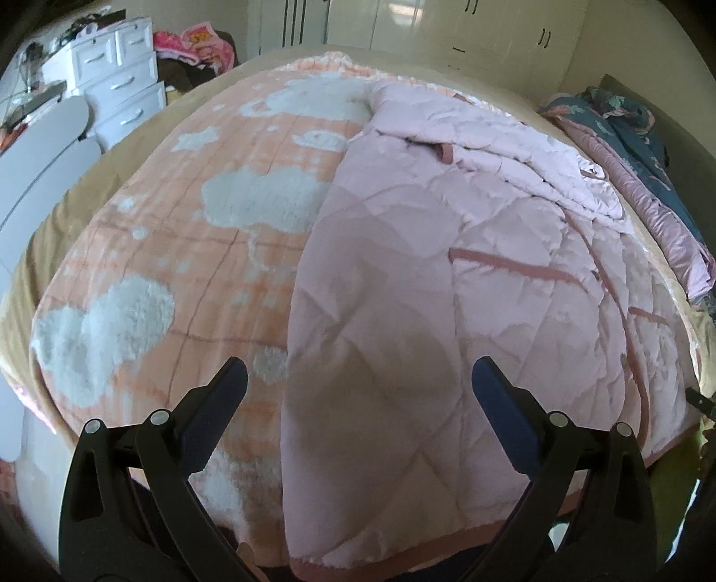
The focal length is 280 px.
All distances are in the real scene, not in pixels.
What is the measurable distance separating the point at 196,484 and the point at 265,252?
0.534 ft

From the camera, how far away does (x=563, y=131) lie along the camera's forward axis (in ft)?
2.997

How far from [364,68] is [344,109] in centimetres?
32.0

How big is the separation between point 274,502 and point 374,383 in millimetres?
82

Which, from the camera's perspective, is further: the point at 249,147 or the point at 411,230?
the point at 249,147

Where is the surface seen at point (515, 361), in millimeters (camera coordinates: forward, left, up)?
(140, -93, -45)

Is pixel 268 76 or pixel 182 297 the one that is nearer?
pixel 182 297

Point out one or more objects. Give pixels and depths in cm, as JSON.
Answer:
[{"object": "large pale pink quilted coat", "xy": [430, 287], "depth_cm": 16.0}, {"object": "orange blanket", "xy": [179, 251], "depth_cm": 18.3}]

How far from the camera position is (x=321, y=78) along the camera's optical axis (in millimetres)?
511

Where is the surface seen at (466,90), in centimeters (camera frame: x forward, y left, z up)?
(78.6, -40.6, 72.9)

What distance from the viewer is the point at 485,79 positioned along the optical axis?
192.2 centimetres

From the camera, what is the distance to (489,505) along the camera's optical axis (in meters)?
0.100

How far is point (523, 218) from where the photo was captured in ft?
0.794

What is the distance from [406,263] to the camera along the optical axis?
0.548ft

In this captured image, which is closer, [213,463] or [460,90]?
[213,463]

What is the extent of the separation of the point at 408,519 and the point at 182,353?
0.150m

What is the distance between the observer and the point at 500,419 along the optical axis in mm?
78

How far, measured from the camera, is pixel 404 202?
0.687 feet
